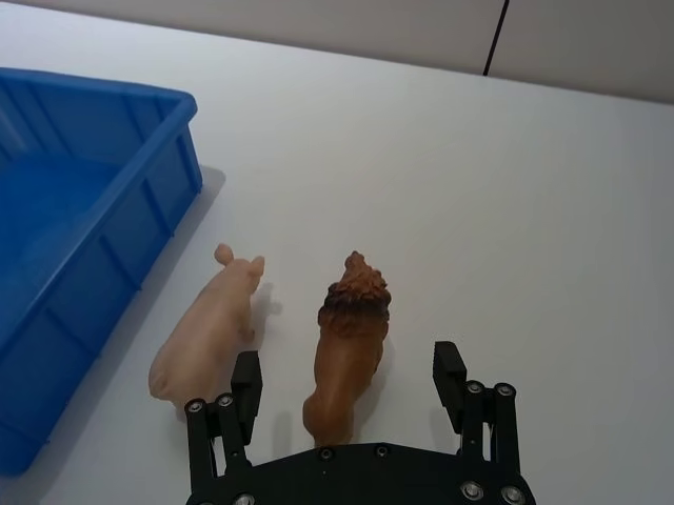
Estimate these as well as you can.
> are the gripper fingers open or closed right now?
The gripper fingers are open, with a wide gap between them.
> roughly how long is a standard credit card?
A standard credit card is about 8.6 cm long.
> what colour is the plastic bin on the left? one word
Blue
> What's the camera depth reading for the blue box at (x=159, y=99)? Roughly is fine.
28 centimeters.
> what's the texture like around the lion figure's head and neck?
It has a rough, shaggy sculpted mane.
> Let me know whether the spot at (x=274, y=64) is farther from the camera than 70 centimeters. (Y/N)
N.
